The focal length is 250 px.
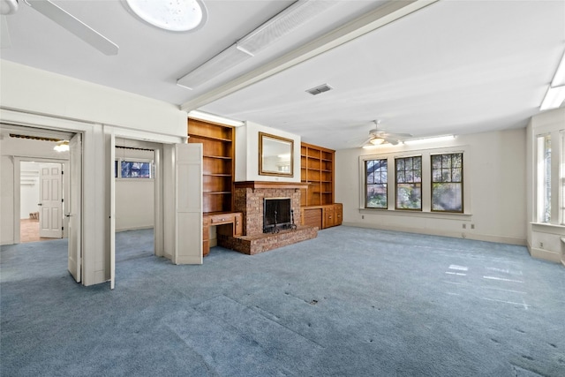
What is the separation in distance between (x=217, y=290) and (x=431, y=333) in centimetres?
242

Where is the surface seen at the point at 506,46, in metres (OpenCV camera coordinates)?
(2.35, -1.49, 2.61)

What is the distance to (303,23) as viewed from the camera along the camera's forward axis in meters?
2.12

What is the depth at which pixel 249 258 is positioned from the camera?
4.75m

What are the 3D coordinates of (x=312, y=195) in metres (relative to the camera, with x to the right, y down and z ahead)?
(1.08, 0.25, 8.83)

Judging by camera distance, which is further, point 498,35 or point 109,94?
point 109,94

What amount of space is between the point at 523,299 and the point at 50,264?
7.02 m

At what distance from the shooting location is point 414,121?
5.47 meters

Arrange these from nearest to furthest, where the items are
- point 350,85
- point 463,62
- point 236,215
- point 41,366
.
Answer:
point 41,366, point 463,62, point 350,85, point 236,215

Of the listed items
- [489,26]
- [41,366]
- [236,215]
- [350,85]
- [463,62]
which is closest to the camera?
[41,366]

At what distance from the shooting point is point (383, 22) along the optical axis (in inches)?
84.7

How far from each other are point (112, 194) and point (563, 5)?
5.19 meters

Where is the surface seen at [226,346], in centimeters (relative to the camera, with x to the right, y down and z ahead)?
(-47, 133, 210)

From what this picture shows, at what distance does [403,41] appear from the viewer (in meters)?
2.52

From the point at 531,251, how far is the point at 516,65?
13.0ft

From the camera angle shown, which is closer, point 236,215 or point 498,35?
point 498,35

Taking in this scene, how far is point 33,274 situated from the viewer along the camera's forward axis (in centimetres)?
380

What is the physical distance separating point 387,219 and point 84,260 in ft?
25.4

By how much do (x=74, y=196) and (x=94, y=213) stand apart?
16.5 inches

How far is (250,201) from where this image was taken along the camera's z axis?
5.62 m

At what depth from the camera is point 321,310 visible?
8.89 ft

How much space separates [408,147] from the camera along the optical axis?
25.1 ft

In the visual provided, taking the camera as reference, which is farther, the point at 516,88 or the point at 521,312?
the point at 516,88
